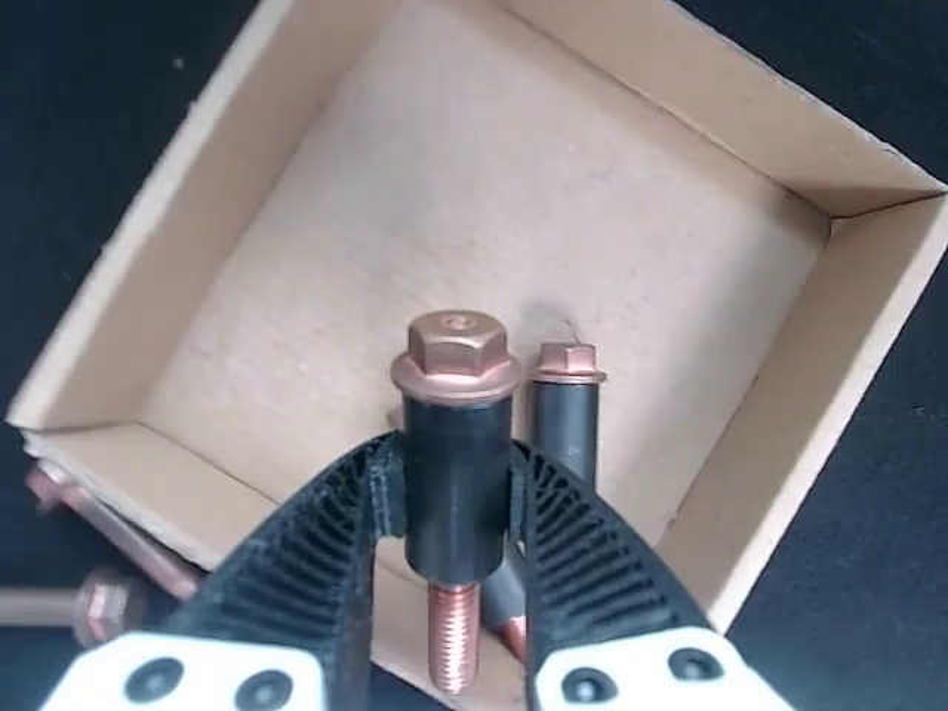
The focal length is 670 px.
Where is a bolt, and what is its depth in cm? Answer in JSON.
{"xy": [107, 606], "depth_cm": 16.9}
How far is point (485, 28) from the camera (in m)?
0.179
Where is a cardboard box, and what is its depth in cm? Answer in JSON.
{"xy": [557, 166], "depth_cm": 18.1}
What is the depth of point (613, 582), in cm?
9.2
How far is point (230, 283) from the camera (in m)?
0.178
